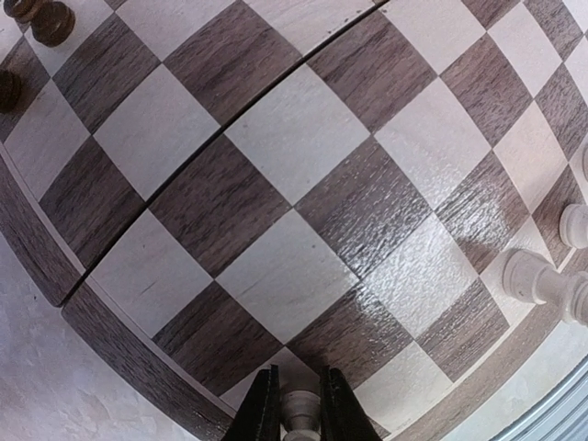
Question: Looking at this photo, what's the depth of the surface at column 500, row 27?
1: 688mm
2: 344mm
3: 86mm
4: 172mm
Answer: 3: 86mm

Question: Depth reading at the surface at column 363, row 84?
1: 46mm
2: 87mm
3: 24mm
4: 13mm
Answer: 2: 87mm

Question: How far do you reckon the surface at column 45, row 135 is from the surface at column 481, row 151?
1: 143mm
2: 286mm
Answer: 1: 143mm

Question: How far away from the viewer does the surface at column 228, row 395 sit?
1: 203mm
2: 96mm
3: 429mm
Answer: 2: 96mm

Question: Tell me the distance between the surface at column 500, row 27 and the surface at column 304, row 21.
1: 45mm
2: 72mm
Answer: 2: 72mm

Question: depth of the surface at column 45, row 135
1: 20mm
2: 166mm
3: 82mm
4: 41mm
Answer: 3: 82mm

